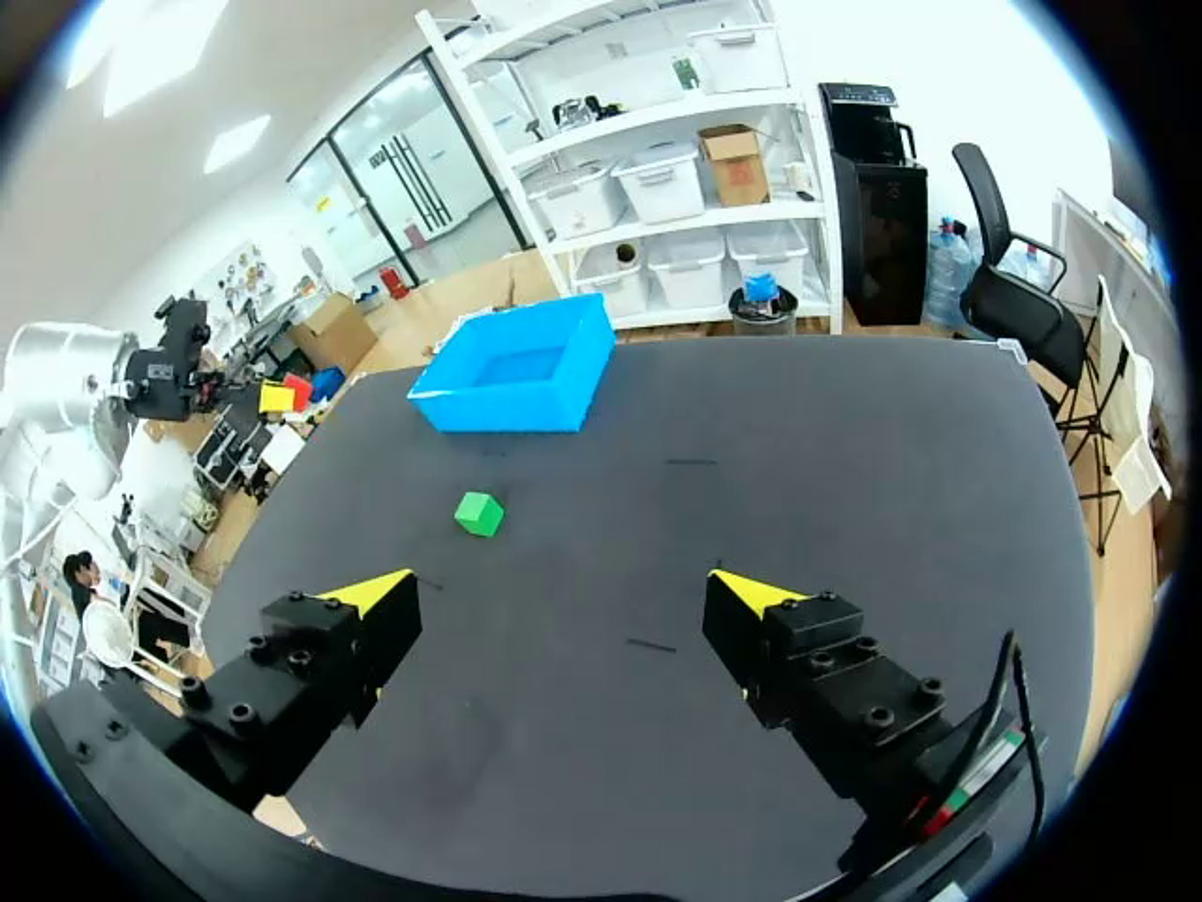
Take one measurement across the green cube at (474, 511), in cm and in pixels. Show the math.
Physical size ≈ 4.5 cm
Endpoints: (458, 503), (500, 524)
Size in the image = sqrt((500 - 458)^2 + (524 - 503)^2) = 47 px
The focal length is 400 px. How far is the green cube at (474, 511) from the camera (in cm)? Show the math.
Distance = focal length * physical size / size in the image = 400 * 4.5 / 47 = 38.3 cm
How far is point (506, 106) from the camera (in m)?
2.384
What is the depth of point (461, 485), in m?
0.431
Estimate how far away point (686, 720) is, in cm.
19.9
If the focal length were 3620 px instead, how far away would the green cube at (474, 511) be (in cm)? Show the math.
Distance = focal length * physical size / size in the image = 3620 * 4.5 / 47 = 346.6 cm
